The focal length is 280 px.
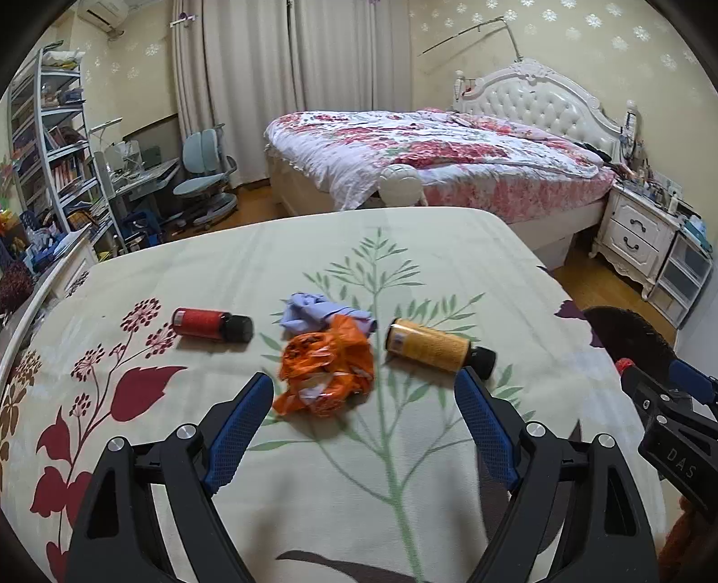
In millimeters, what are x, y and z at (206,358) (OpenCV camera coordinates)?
(-116, 50, 183)

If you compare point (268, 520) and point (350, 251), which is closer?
point (268, 520)

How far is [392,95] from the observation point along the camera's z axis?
8.373ft

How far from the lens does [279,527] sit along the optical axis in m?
0.096

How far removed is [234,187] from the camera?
8.154ft

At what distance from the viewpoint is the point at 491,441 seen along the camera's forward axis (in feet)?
0.239

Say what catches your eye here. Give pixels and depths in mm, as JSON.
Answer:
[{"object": "floral-cloth desk", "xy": [449, 252], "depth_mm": 279}]

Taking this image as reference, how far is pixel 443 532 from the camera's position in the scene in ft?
0.300

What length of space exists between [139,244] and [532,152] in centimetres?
205.0

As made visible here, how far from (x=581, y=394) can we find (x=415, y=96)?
349.7 cm

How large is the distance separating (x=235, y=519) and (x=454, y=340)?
164 millimetres

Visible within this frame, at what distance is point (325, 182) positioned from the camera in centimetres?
66.7

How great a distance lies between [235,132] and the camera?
2.148 metres

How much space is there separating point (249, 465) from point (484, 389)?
12.7 cm

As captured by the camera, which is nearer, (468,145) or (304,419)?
(304,419)

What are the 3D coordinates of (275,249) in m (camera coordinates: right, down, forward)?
(-0.094, -0.047, 0.301)

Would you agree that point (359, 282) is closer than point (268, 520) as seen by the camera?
No

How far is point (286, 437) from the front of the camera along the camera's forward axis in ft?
0.453
